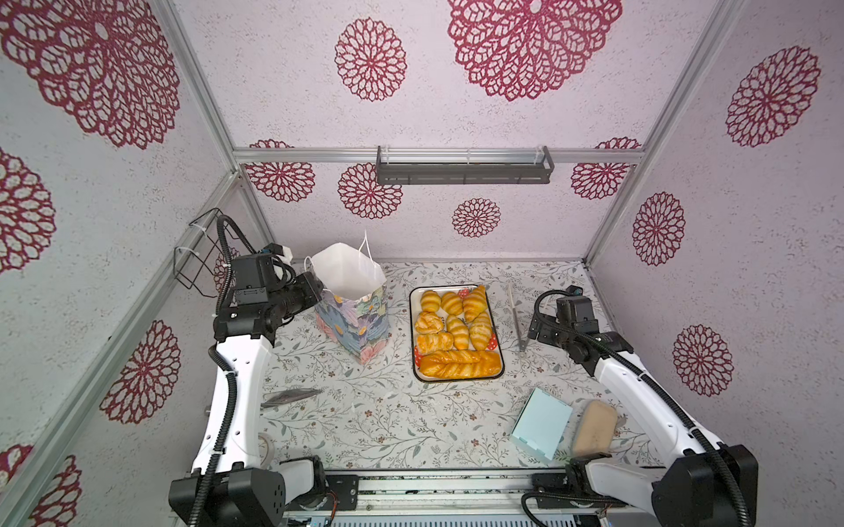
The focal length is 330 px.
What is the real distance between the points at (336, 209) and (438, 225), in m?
0.358
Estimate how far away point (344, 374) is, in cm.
94.9
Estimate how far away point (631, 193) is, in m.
1.027
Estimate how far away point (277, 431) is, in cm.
85.1
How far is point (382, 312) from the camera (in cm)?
88.8
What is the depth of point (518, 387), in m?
0.925
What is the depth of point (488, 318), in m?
1.051
